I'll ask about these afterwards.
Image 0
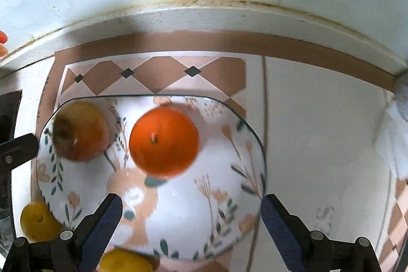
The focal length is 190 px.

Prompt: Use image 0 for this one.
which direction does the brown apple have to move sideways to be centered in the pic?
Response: Right

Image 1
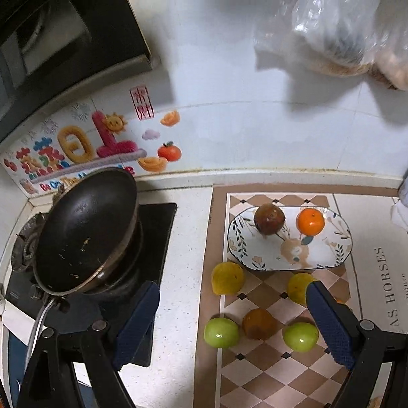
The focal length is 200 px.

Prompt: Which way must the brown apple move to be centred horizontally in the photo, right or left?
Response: Left

